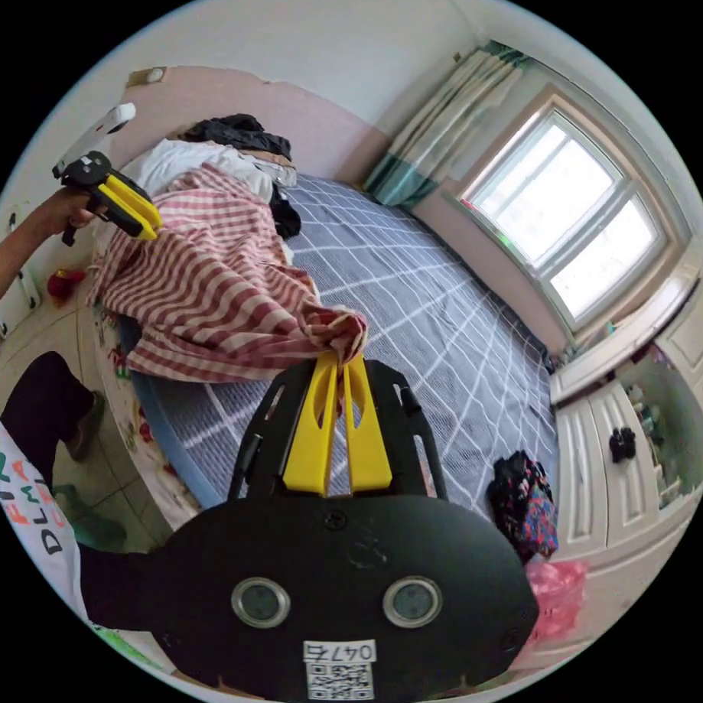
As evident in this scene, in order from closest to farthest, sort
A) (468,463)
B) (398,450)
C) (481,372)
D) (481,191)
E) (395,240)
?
(398,450), (468,463), (481,372), (395,240), (481,191)

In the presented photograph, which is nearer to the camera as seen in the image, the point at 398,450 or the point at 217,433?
the point at 398,450

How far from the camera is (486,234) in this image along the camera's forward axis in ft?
4.131

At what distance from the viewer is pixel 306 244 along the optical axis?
62.6cm

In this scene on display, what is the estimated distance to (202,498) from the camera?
21.0 centimetres

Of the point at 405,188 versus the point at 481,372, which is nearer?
the point at 481,372

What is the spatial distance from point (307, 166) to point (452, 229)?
1.140m

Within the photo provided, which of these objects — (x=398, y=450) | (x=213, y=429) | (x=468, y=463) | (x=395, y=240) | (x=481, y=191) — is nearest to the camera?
(x=398, y=450)

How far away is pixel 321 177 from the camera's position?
3.989ft

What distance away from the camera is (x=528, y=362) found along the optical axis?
118.5cm

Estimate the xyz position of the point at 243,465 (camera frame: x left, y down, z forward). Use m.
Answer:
(0.036, 0.038, 0.061)

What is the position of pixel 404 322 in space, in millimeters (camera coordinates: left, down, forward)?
(-168, -93, 666)

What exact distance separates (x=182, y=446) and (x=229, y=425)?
80 mm

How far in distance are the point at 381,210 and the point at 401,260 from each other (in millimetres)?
669

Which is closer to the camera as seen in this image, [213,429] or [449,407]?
[213,429]

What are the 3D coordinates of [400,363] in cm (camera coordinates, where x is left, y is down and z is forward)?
(-12.8, 3.2, 55.3)

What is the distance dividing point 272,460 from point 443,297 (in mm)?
1022

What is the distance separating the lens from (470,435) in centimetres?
53.6

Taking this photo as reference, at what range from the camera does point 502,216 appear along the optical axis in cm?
134.6

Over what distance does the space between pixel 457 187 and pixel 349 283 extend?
57.22 inches

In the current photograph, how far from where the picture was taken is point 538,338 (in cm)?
130.0

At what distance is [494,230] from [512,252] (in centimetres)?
21.9

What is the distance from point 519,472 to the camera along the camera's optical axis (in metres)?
0.482
